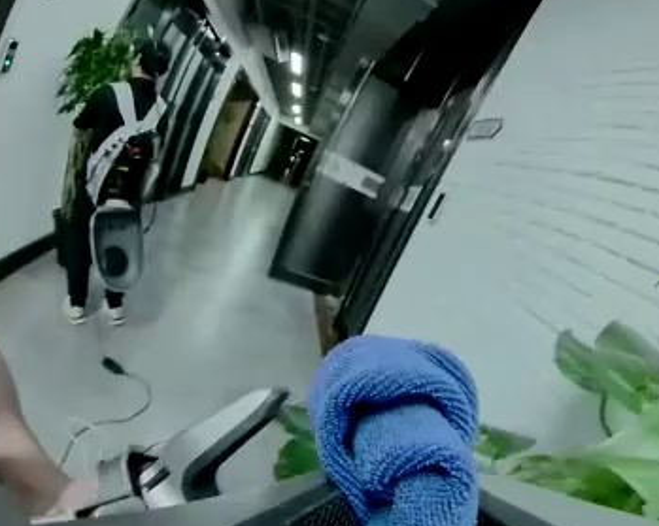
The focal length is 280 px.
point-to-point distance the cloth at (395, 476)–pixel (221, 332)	2.8 m
